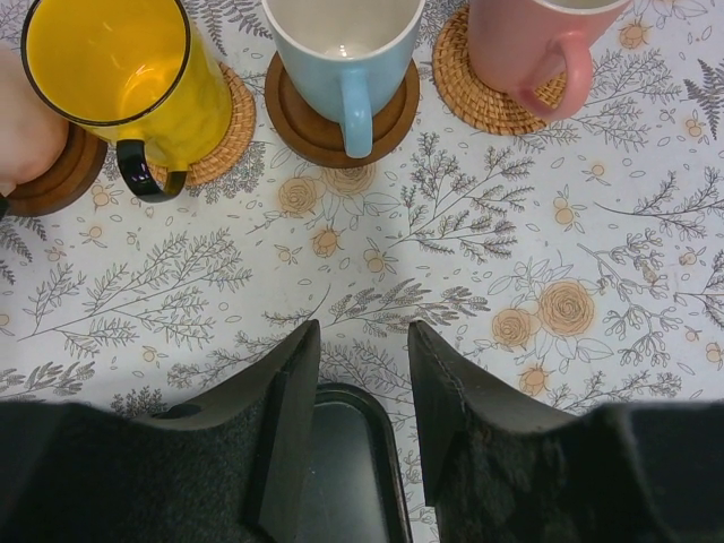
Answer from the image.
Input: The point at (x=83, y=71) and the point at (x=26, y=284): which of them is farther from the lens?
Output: the point at (x=26, y=284)
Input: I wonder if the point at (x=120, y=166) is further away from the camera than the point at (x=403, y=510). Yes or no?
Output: no
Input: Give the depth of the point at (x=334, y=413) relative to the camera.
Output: around 0.300 m
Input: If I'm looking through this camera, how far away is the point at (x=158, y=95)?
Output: around 0.306 m
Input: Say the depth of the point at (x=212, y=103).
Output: around 0.267 m
